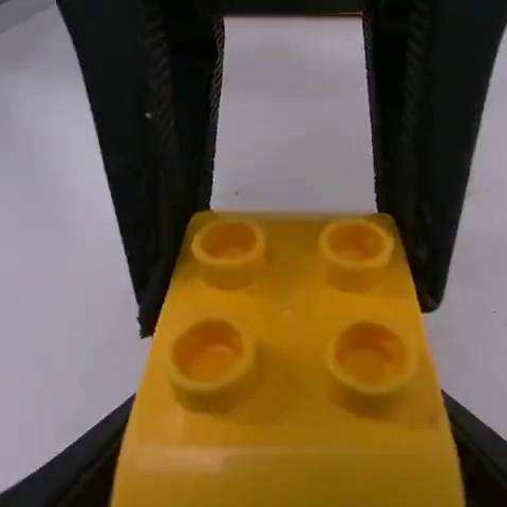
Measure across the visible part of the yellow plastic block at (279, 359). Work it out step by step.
Real span: about 3.5 cm
Edges: (149, 359), (430, 359)
Span in the image = 430 - 149 = 281 px
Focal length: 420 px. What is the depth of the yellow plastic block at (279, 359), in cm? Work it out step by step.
Distance = focal length * real span / span in the image = 420 * 3.5 / 281 = 5.2 cm
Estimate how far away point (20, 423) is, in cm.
10.7
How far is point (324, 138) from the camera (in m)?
0.207
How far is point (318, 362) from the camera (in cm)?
5.1
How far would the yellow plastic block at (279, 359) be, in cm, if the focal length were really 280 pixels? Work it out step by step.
Distance = focal length * real span / span in the image = 280 * 3.5 / 281 = 3.5 cm
